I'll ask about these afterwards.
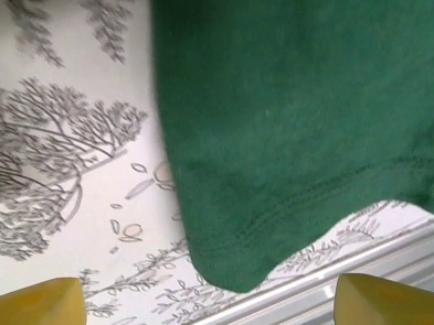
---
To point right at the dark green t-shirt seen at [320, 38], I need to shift 3 cm to the right and 5 cm up.
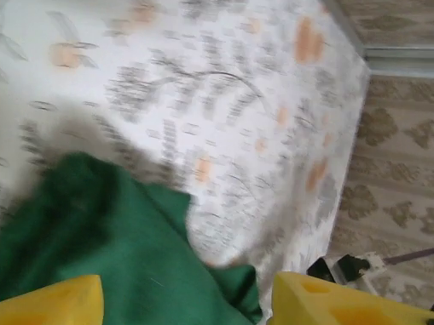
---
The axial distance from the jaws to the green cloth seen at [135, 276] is 2 cm.
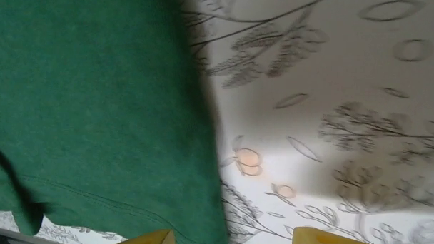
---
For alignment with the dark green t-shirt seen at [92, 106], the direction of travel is left.
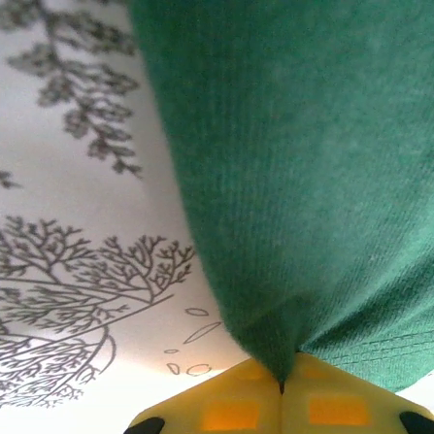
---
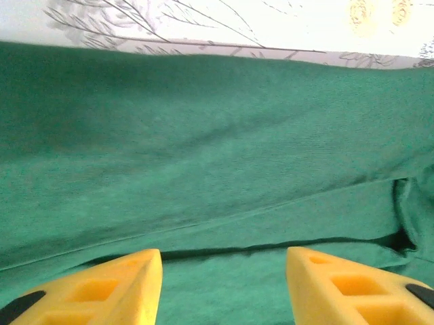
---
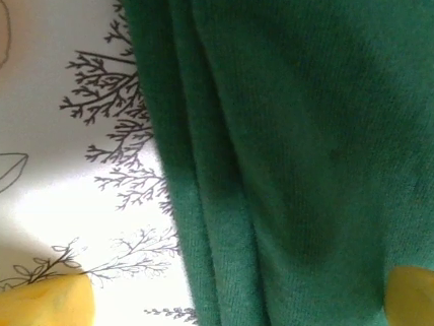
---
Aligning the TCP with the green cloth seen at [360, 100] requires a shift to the right.
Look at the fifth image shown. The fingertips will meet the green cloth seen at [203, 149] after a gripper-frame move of 1 cm to the left, 1 cm up and 7 cm forward.
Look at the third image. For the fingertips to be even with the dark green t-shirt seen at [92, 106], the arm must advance 4 cm.
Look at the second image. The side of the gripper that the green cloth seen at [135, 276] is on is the left.
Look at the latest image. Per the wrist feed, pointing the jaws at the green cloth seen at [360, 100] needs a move up.
